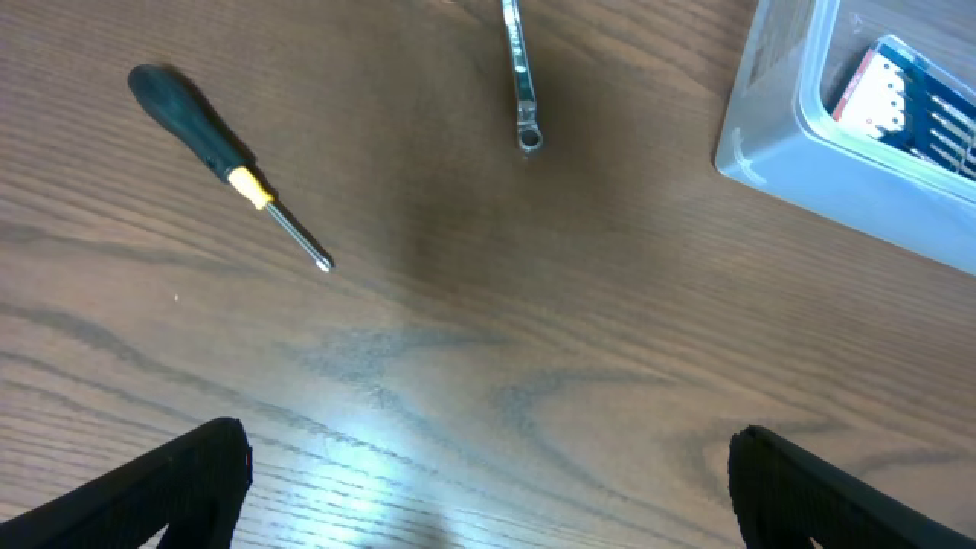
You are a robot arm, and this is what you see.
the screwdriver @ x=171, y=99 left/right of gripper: Left
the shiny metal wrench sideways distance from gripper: 2.4cm right
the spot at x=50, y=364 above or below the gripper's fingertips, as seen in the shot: Above
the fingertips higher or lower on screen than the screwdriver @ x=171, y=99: Lower
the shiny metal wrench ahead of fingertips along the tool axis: 23.3cm
